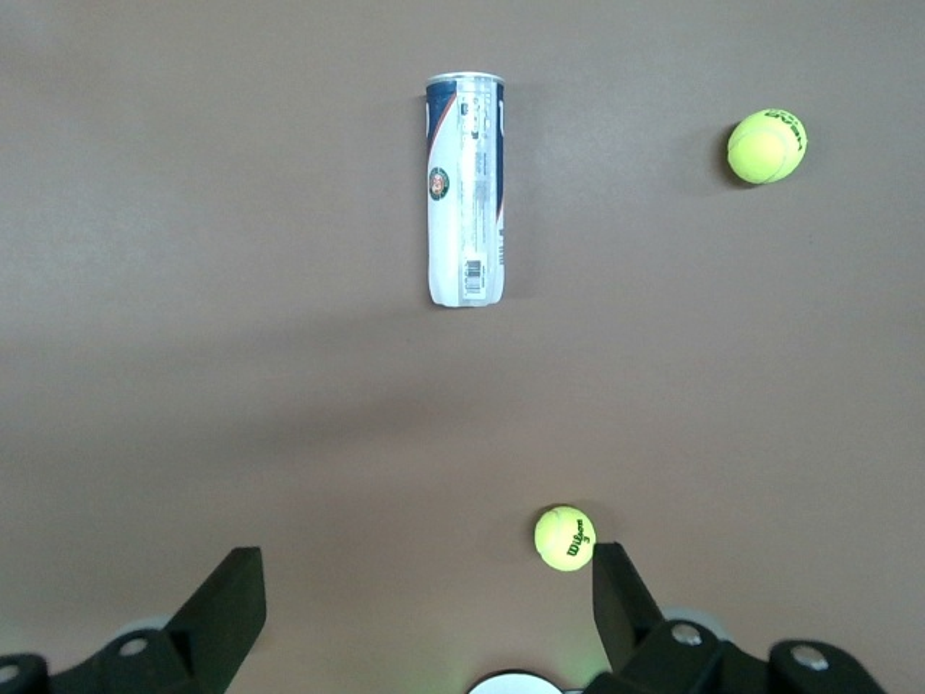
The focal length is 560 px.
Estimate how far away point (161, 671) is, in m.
0.098
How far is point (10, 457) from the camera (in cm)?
65.6
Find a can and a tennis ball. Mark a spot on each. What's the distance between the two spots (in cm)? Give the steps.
Can: pixel (464, 100), depth ~ 50.2 cm
Tennis ball: pixel (769, 140), depth ~ 51.4 cm
Gap across the image ~ 28.4 cm
Depth gap = 51.4 - 50.2 = 1.2 cm
Straight-line distance = sqrt(gap across the image**2 + depth gap**2) = sqrt(28.4**2 + 1.2**2) = 28.4 cm
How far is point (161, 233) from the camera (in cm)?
59.2
